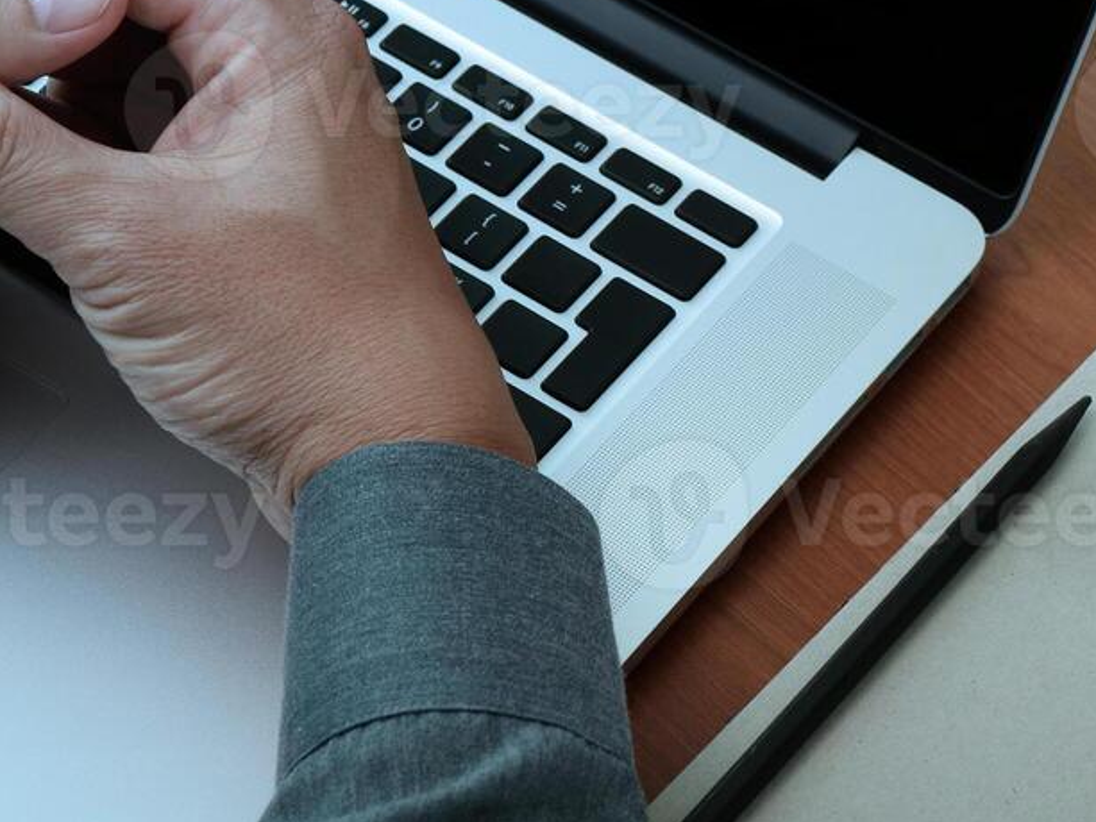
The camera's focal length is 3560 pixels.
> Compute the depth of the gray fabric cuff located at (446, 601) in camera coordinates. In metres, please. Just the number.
0.730
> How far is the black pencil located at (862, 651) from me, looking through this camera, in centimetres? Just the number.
78.7
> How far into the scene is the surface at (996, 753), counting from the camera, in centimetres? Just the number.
77.8
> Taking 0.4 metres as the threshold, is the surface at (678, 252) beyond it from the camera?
yes
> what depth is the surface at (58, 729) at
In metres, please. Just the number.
0.751
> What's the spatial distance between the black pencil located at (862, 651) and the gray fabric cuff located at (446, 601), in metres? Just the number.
0.105
